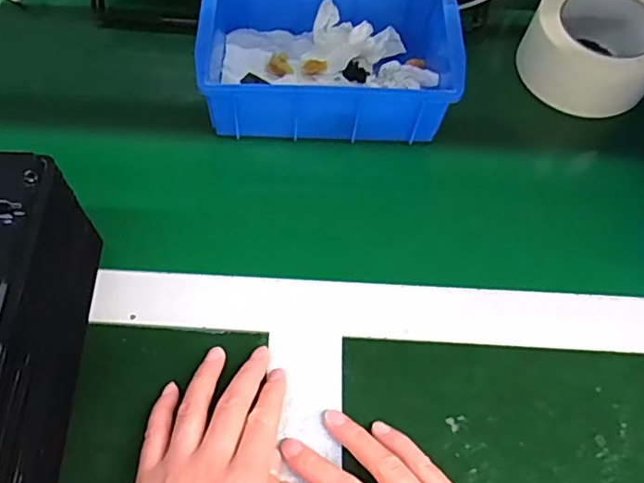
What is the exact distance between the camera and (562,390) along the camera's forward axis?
1.226ft

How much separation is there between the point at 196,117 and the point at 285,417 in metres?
0.255

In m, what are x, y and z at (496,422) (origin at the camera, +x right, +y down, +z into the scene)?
(0.112, 0.117, 0.361)

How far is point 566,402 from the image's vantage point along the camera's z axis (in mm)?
371

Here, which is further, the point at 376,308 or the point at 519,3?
the point at 519,3

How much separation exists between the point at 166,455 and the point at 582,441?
262mm

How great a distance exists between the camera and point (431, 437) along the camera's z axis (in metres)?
0.356

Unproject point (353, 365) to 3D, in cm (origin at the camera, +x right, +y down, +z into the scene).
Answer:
(2.1, 8.4, 37.4)

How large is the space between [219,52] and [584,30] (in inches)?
12.85

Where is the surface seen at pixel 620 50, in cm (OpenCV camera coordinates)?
(25.7, -16.5, 50.6)

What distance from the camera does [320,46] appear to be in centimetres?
49.1

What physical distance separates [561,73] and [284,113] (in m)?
0.229

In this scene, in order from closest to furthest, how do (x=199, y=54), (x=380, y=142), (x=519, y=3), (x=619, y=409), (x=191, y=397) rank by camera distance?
(x=191, y=397)
(x=619, y=409)
(x=199, y=54)
(x=380, y=142)
(x=519, y=3)

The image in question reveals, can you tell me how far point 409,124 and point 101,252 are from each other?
258 mm

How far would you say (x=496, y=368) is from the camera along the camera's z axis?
37.7 centimetres

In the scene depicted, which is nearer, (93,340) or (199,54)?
(93,340)

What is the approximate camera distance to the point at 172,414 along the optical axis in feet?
1.102

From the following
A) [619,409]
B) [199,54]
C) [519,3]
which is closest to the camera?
[619,409]

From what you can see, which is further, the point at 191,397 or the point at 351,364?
the point at 351,364

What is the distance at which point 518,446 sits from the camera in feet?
1.166

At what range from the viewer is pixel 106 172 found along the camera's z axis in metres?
0.411

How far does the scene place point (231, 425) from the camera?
1.054ft

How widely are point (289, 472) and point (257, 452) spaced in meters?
0.037
